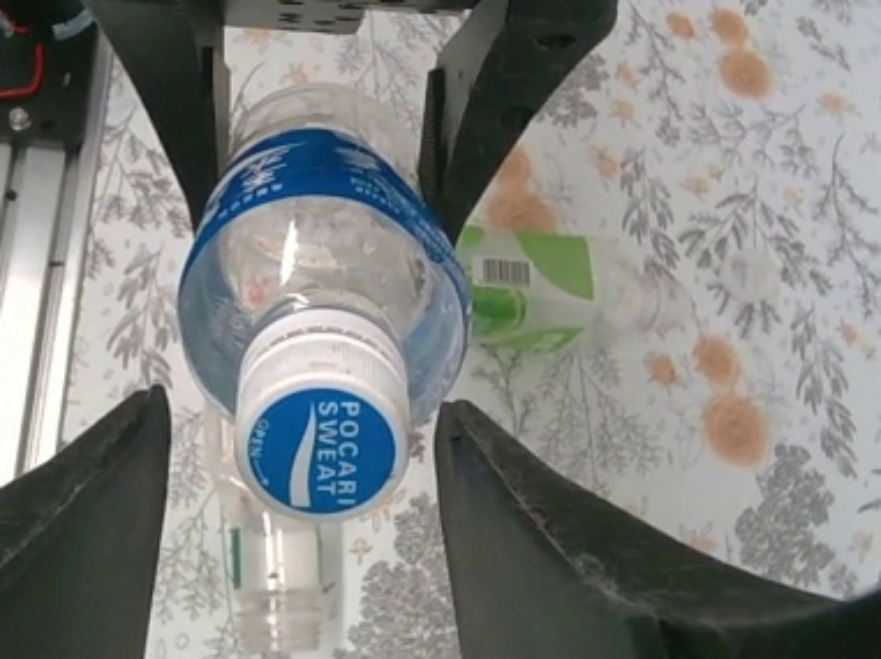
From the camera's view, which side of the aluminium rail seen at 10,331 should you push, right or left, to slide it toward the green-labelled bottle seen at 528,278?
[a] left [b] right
a
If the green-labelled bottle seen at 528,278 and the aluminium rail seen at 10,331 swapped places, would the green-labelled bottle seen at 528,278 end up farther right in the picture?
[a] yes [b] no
b
